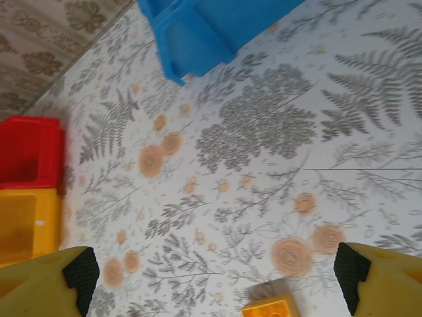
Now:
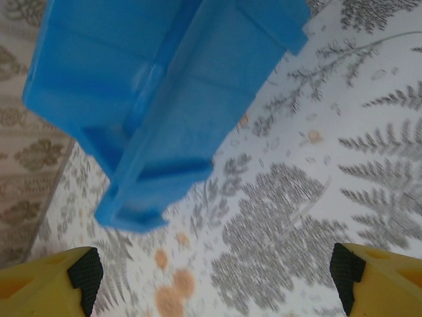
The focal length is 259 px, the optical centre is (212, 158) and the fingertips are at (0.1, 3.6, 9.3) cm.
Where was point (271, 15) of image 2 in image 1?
out of view
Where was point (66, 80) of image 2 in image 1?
out of view
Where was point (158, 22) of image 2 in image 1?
out of view
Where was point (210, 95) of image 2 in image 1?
out of view
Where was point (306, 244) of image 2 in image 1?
[281, 124]
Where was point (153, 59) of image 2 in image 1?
out of view
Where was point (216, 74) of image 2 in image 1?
out of view
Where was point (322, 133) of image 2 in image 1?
[326, 48]
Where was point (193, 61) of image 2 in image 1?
out of view
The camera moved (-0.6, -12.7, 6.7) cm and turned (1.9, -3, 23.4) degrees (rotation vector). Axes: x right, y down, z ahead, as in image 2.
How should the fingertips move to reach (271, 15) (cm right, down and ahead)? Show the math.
Match in image 1: out of view, so can't triangulate
Depth by eye: about 15.3 cm
Right of the camera = (x - centre x) * depth / focal length = (271 - 212) * 15.3 / 259 = 3.5 cm
Down from the camera = (y - centre y) * depth / focal length = (15 - 158) * 15.3 / 259 = -8.4 cm
From the fingertips = (right, down, depth) - fingertips = (3.5, -8.4, 15.3) - (0.1, 3.6, 9.3) = (3.4, -12.0, 6.0) cm
Between the fingers? no
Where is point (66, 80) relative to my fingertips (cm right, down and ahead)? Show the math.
Match in image 1: out of view, so can't triangulate
Depth by eye: about 23.6 cm
Right of the camera: about -13.5 cm
Down from the camera: about -7.2 cm
From the fingertips = (right, down, depth) - fingertips = (-13.5, -7.2, 23.6) - (0.1, 3.6, 9.3) = (-13.6, -10.8, 14.3) cm
Between the fingers? no
